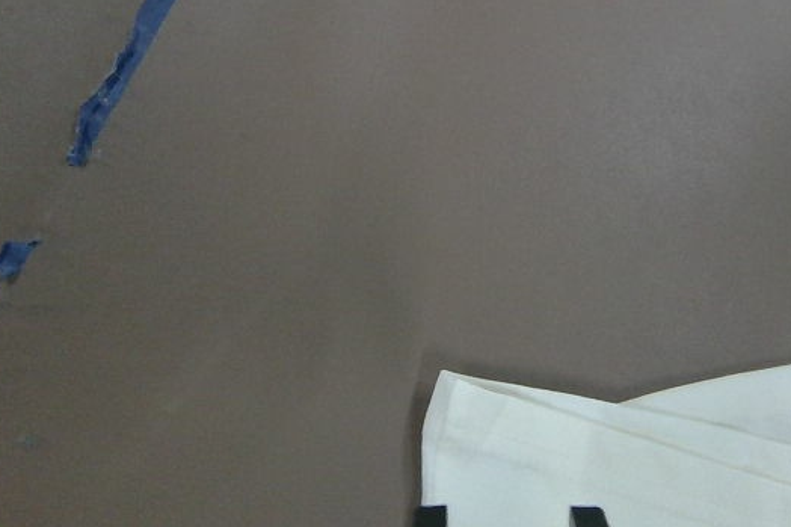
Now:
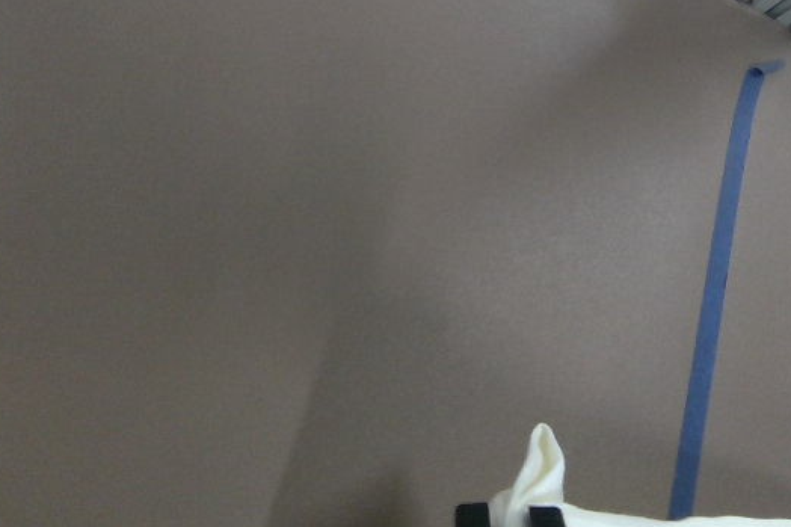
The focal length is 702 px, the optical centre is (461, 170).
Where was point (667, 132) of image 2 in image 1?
out of view
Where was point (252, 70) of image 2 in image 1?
[643, 120]
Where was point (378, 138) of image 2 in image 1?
[747, 169]
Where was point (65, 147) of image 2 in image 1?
[531, 192]
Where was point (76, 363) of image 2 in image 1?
[578, 362]
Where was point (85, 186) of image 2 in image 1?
[551, 222]
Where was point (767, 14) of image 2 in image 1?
out of view
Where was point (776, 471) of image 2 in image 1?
out of view
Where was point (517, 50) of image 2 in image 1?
out of view
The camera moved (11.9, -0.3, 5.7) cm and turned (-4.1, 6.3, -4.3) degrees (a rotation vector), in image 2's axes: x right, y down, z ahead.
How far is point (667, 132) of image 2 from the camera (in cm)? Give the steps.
In image 1: out of view, so can't triangulate
Estimated depth ≈ 30.1 cm
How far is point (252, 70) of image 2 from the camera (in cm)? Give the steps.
In image 1: (643, 120)
Lens distortion: small
Corrected for the turn = (643, 120) rotated by (4.1, -6.3, 4.3) degrees = (569, 82)
Shift in x = 569 − 252 = 317 px
Pixels from centre = 569 − 461 = 108 px
Depth = (focal length × move right − pixels from centre × move ahead) ÷ shift = (702 × 11.9 − 108 × 5.7) ÷ 317 = (8353.8 − 615.6) ÷ 317 = 7738.2 ÷ 317 = 24.4 cm
